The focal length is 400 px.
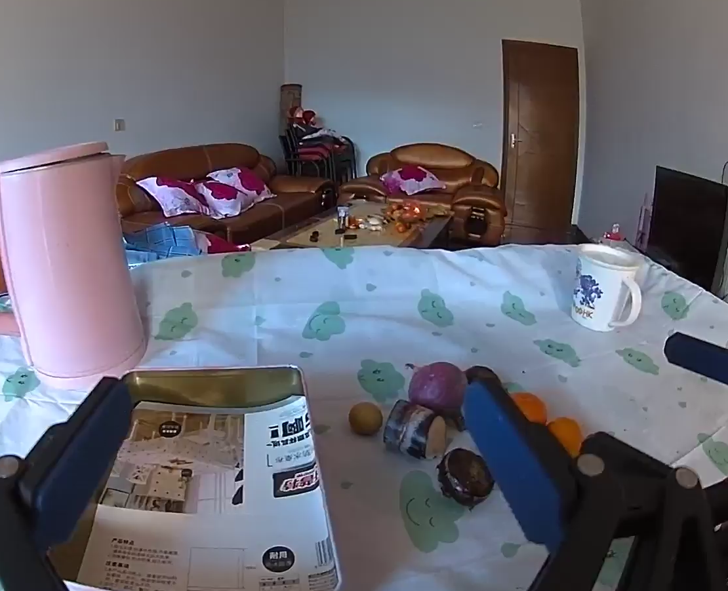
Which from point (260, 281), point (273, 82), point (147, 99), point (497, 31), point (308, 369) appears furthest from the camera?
point (273, 82)

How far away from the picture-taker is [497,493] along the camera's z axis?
25.3cm

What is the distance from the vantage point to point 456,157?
150.08 inches

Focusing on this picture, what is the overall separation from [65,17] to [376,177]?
3.137 meters

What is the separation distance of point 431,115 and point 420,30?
39.78 inches

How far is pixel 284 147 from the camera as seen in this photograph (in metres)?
4.268

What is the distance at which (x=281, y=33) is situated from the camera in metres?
4.052

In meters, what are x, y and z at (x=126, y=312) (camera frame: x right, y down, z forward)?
(-0.238, 0.021, 0.356)

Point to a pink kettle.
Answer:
(58, 278)

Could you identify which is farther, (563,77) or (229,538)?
(563,77)

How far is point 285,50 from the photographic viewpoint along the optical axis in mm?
4198

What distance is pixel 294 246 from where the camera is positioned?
180.5 centimetres

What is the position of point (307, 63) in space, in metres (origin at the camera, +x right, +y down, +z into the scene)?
(-0.597, -2.772, 4.202)

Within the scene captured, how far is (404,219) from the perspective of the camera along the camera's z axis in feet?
7.312

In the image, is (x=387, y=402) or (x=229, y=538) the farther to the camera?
(x=387, y=402)

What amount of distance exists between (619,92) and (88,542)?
3994 mm

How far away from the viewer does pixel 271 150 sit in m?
4.312

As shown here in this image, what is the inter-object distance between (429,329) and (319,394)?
6.59 inches
